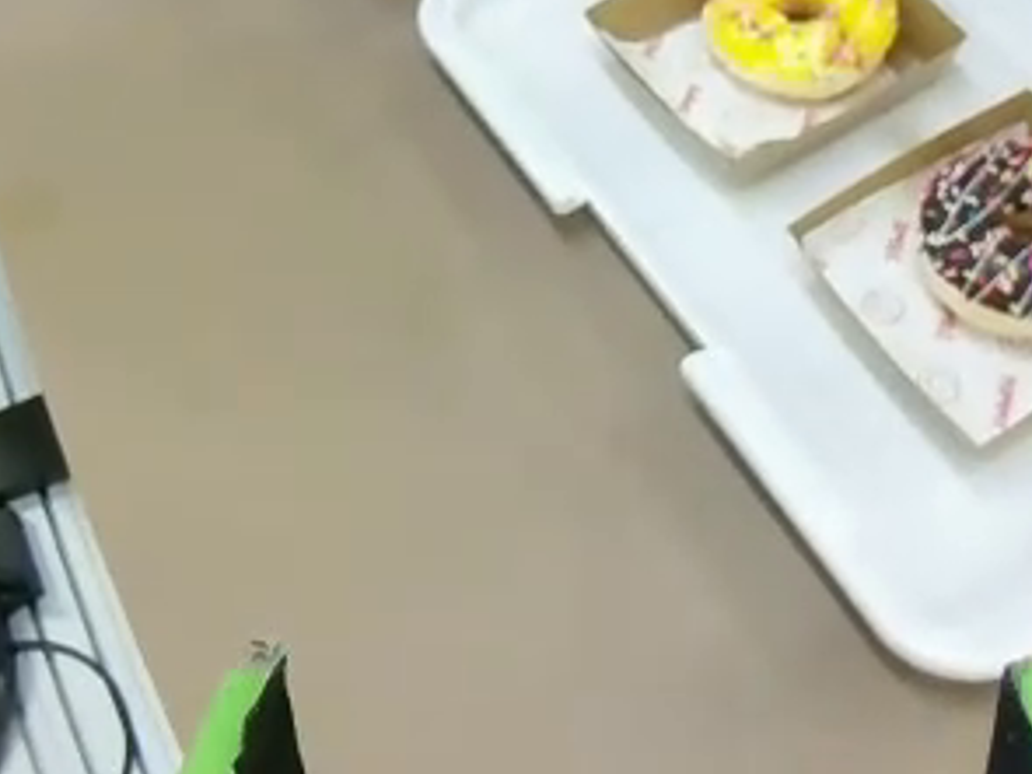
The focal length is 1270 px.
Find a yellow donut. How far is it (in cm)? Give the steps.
Location: (802, 15)
Edges: (704, 21), (897, 21)
Size in pixels = 897 − 704 = 193 px
Physical size ≈ 9.4 cm
Distance = focal length × physical size ÷ size in pixels = 1270 × 9.4 ÷ 193 = 61.9 cm
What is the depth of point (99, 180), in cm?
65.6
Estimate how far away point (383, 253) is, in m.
0.601
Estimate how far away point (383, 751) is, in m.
0.476
